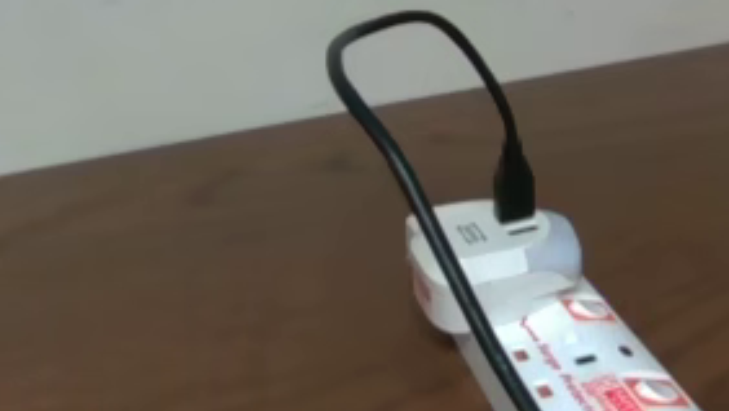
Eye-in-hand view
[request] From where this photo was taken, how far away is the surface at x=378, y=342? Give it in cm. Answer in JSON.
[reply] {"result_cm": 39.0}
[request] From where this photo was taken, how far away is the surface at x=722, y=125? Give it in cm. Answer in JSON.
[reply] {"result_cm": 56.1}
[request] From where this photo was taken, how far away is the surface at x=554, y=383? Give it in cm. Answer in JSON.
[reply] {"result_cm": 32.1}
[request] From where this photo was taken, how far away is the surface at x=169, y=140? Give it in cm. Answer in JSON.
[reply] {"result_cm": 61.3}
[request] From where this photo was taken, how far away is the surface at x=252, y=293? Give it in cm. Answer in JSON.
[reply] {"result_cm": 43.4}
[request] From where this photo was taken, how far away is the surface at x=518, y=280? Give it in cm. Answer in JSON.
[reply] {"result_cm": 35.0}
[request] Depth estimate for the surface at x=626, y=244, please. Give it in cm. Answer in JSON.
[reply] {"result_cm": 44.9}
